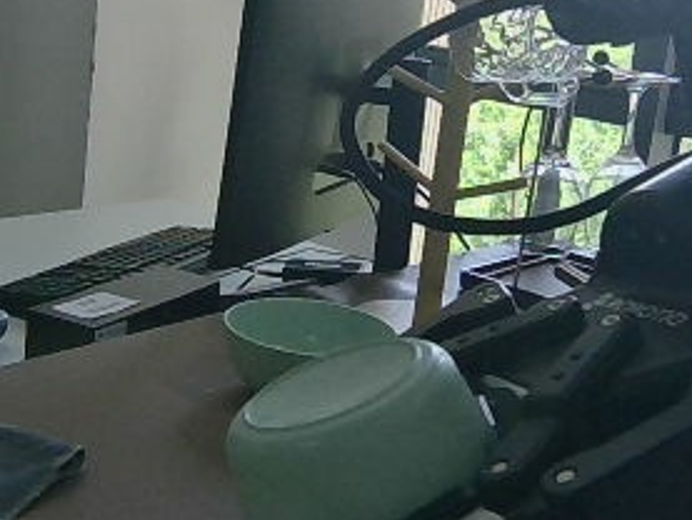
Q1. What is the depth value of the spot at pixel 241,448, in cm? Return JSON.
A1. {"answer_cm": 26.8}

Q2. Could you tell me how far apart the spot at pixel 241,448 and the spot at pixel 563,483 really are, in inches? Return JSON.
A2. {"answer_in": 2.9}

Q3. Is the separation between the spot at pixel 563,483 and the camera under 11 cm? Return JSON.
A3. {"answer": false}

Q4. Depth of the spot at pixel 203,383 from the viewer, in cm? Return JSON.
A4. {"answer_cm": 90.4}

